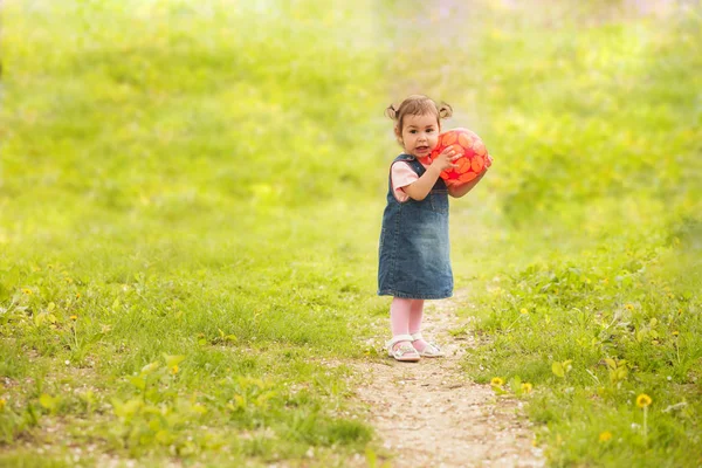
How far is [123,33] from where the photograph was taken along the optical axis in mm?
27937

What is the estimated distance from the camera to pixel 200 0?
1233 inches

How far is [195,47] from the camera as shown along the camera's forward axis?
91.5ft

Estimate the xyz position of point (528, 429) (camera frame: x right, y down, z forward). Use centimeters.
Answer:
(83, 92, 731)

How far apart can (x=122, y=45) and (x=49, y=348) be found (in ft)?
61.7

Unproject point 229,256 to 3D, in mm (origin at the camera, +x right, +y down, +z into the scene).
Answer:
(-1147, 216, 14797)

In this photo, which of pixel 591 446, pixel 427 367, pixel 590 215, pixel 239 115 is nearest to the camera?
pixel 591 446

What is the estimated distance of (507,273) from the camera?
13867 millimetres

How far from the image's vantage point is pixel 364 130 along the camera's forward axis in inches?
1023

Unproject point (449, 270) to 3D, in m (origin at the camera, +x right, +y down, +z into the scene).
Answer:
(0.65, 0.24, 10.25)

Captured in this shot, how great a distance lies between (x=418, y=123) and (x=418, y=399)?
2186mm

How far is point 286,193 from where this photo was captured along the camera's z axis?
22344 millimetres

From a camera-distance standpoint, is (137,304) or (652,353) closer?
(652,353)

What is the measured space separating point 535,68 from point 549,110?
322 cm

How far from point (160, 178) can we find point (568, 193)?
5823 mm

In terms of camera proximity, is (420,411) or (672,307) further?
(672,307)

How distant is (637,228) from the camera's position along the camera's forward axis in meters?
16.5

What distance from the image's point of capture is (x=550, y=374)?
8570mm

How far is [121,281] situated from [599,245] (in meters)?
4.95

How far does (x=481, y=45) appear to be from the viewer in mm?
30453

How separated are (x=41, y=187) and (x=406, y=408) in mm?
13826

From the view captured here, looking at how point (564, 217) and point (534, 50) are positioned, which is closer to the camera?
point (564, 217)

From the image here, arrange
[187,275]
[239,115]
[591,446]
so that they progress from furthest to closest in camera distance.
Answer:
[239,115] → [187,275] → [591,446]
